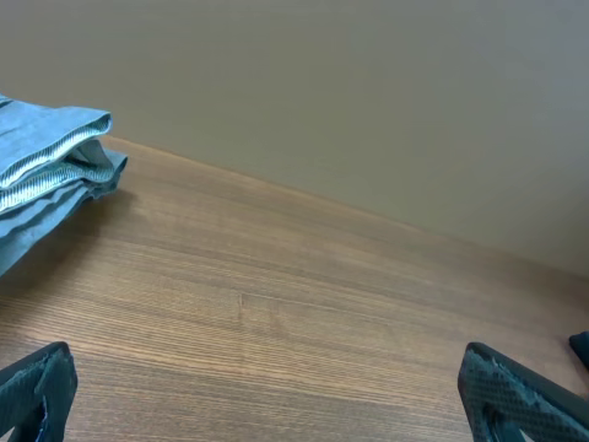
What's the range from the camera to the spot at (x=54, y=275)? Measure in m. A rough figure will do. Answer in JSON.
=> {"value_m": 0.31}
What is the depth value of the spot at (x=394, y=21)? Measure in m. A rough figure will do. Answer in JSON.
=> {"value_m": 0.53}
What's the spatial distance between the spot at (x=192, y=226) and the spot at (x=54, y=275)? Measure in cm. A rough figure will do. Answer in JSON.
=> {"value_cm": 16}
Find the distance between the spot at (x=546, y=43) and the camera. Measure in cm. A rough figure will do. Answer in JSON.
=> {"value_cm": 57}
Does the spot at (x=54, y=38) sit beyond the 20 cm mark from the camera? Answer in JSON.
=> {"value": true}
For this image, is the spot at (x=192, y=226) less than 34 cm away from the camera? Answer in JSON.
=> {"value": false}
